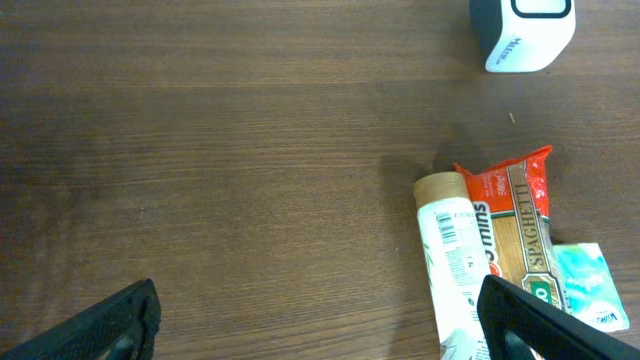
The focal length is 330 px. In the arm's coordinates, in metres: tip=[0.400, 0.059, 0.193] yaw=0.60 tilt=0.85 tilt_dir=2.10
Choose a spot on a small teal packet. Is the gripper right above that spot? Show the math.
Small teal packet: pixel (592, 293)
Going straight down, the gripper lands at: (299, 307)
Error right in the image ≈ 0.257 m
Error up in the image ≈ 0.012 m
Image right, in the arm's axes = (cos(yaw), sin(yaw)) = (cos(0.60), sin(0.60)) = (0.825, 0.565)
Image up, in the arm's axes = (-sin(yaw), cos(yaw)) = (-0.565, 0.825)
Move = error right · image right + error up · image up = 0.257 · (0.825, 0.565) + 0.012 · (-0.565, 0.825) = (0.205, 0.155) m
Target = tip + move = (0.400, 0.059) + (0.205, 0.155) = (0.605, 0.214) m
Distance to move = √(0.205² + 0.155²) = 0.257 m
Lined up (within 0.02 m)? 0.257 ≥ 0.02, so no
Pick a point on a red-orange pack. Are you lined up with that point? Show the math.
Red-orange pack: pixel (507, 189)
Going straight down, the gripper lands at: (299, 307)
Error right in the image ≈ 0.184 m
Error up in the image ≈ 0.101 m
Image right, in the arm's axes = (cos(yaw), sin(yaw)) = (cos(0.60), sin(0.60)) = (0.825, 0.565)
Image up, in the arm's axes = (-sin(yaw), cos(yaw)) = (-0.565, 0.825)
Move = error right · image right + error up · image up = 0.184 · (0.825, 0.565) + 0.101 · (-0.565, 0.825) = (0.095, 0.187) m
Target = tip + move = (0.400, 0.059) + (0.095, 0.187) = (0.495, 0.246) m
Distance to move = √(0.095² + 0.187²) = 0.210 m
Lined up (within 0.02 m)? 0.210 ≥ 0.02, so no
